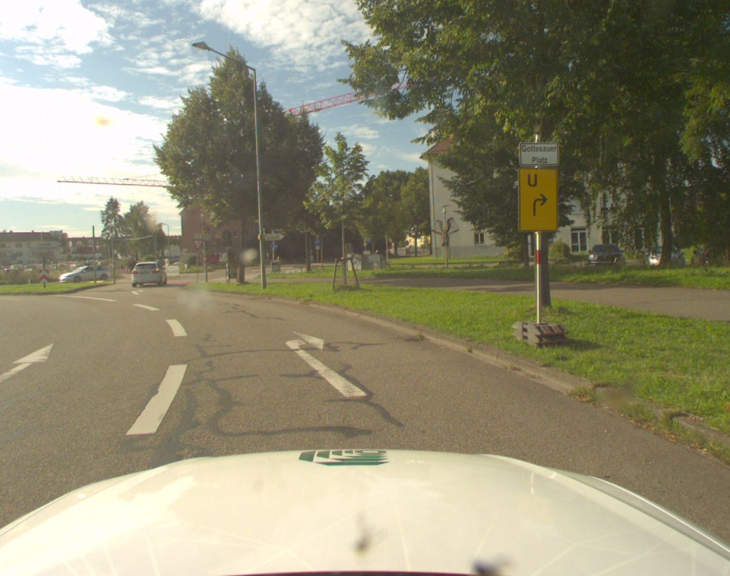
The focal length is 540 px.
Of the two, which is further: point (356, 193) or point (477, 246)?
point (477, 246)

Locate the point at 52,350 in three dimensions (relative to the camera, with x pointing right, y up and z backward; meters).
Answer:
(-5.26, -1.03, -8.76)

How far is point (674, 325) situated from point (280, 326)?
7.20m

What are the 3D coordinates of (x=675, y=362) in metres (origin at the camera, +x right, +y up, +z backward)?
(3.46, -0.81, -6.32)

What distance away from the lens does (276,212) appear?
25.3m

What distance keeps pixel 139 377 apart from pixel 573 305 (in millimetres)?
8998

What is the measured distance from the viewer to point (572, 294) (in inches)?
587

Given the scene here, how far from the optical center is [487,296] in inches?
585

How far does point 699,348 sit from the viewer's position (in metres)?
7.13

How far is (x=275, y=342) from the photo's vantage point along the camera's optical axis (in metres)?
9.27

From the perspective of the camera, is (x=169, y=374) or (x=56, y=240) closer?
(x=169, y=374)

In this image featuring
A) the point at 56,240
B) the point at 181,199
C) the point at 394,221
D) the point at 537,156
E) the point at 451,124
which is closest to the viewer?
the point at 537,156

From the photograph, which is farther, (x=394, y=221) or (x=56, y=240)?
(x=394, y=221)

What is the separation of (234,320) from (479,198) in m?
13.5

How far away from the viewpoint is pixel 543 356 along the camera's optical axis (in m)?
6.91

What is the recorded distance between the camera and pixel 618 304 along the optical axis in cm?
1242

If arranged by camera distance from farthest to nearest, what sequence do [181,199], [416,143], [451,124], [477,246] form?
[477,246]
[181,199]
[416,143]
[451,124]

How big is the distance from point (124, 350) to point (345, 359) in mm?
3921

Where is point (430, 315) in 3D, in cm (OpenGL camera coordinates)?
(126, -53, -1098)

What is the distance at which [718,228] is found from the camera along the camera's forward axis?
2294 cm

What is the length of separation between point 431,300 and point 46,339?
30.6 ft

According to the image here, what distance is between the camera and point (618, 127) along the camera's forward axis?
357 inches

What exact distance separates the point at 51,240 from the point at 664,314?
32300mm
